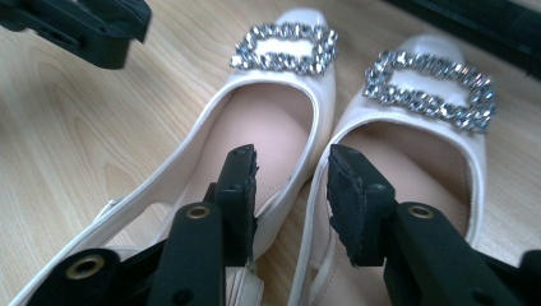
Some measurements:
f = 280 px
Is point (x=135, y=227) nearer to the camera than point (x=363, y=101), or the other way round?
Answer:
Point (x=363, y=101).
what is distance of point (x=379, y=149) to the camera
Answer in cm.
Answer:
Around 16.4cm.
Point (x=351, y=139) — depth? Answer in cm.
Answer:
Around 17.0cm.
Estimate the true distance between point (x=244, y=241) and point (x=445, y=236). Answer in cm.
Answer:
Around 4.8cm.
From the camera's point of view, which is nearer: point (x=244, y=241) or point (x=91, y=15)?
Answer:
Point (x=244, y=241).
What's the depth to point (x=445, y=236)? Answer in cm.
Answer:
Around 6.0cm.
